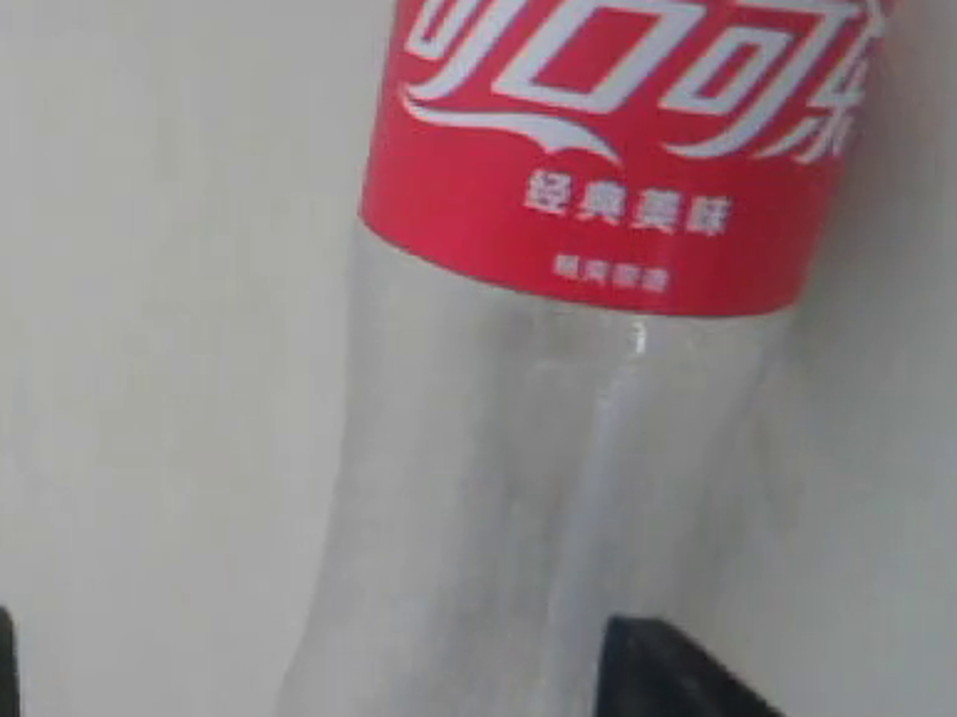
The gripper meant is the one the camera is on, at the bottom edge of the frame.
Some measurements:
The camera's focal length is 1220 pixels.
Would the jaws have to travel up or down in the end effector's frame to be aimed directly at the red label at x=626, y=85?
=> Up.
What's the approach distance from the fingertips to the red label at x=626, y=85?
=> Approximately 3.8 cm.
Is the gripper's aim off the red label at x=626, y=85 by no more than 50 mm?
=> Nope
